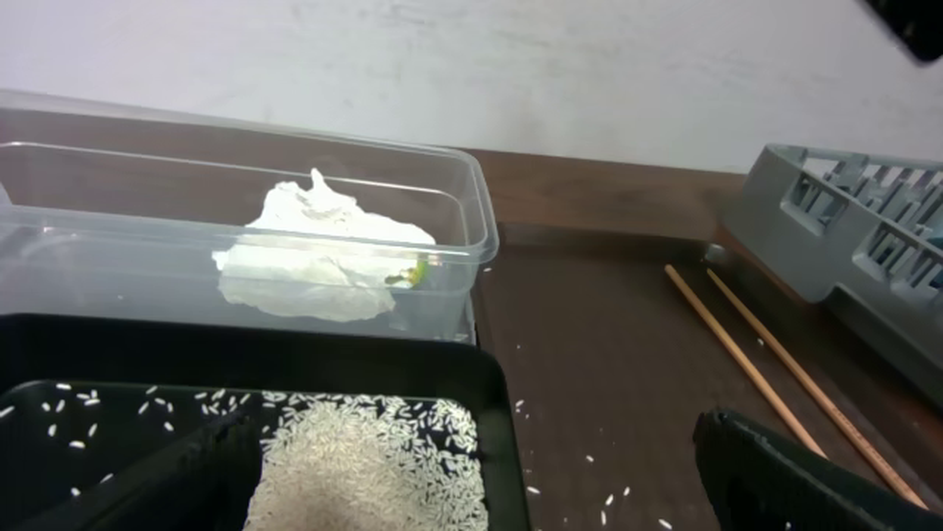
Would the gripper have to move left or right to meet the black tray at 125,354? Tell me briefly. Left, that's it.
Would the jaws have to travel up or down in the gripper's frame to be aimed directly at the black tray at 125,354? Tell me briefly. Go down.
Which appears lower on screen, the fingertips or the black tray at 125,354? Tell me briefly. The fingertips are lower in the image.
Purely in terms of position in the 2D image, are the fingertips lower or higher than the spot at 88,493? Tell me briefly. In the 2D image, the fingertips appear higher than the spot at 88,493.
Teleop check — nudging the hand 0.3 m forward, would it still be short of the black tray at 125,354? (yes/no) no
